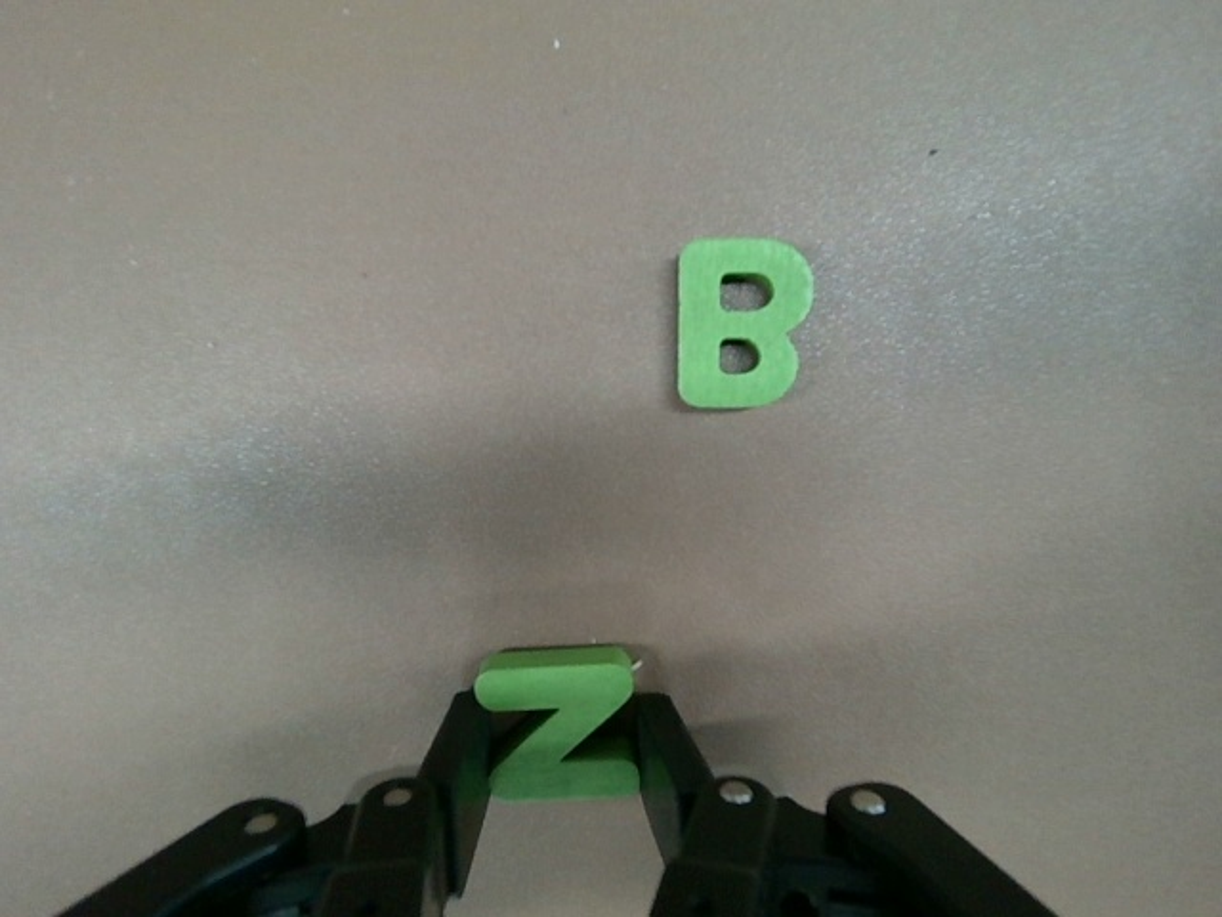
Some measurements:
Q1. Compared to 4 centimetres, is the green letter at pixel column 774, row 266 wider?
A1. no

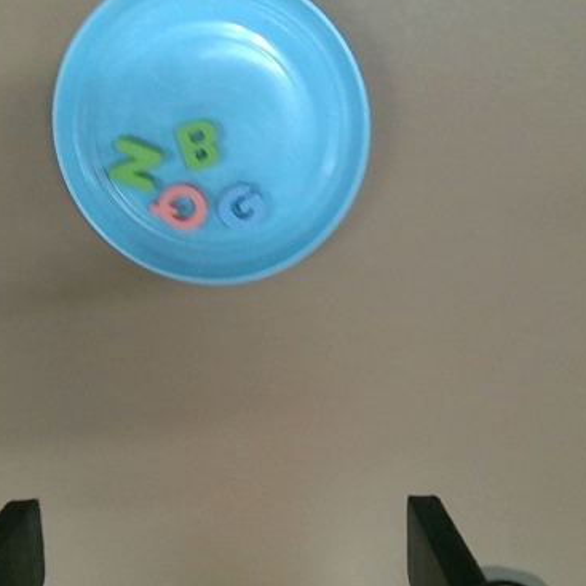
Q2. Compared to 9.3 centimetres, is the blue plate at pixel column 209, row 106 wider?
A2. yes

